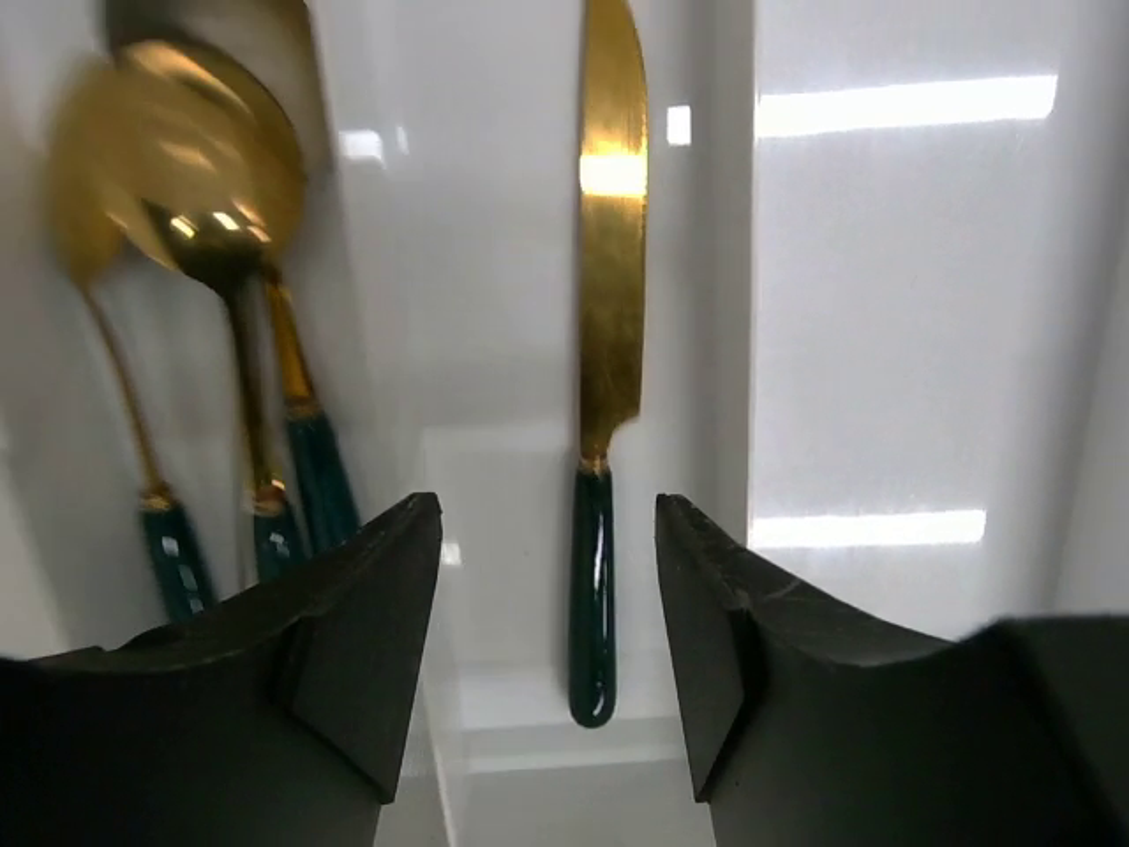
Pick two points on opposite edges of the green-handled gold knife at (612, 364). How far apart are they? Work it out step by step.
Real span ~ 1.5 cm
Edges: (580, 363), (640, 365)
Apparent span = sqrt((640 - 580)**2 + (365 - 363)**2) = 60 px
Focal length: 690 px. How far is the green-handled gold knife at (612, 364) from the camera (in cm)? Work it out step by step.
Depth = focal length * real span / apparent span = 690 * 1.5 / 60 = 17.2 cm
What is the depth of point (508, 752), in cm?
21.8
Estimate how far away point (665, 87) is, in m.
0.156
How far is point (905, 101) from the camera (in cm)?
15.9
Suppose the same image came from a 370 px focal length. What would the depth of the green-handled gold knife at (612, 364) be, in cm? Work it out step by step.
Depth = focal length * real span / apparent span = 370 * 1.5 / 60 = 9.2 cm
